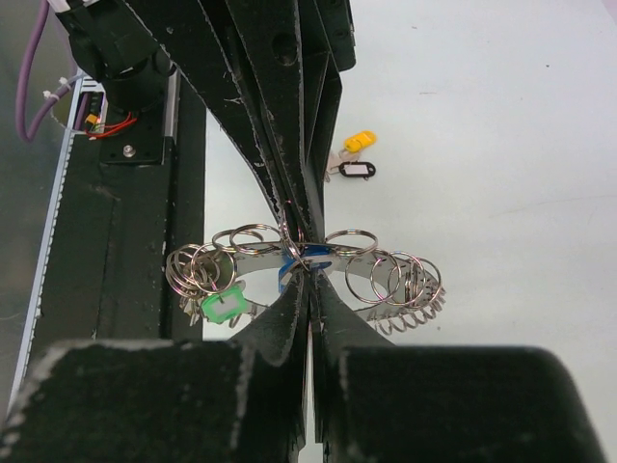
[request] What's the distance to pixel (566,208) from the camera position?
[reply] about 482 millimeters
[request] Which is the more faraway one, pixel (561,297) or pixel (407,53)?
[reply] pixel (407,53)
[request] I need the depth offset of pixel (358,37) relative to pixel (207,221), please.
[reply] about 144 millimeters
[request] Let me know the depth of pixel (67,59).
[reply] about 507 millimeters
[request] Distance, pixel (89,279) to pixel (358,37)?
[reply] about 499 millimeters
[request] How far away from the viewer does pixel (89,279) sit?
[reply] about 386 millimeters
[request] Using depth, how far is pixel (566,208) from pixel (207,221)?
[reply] about 451 millimeters
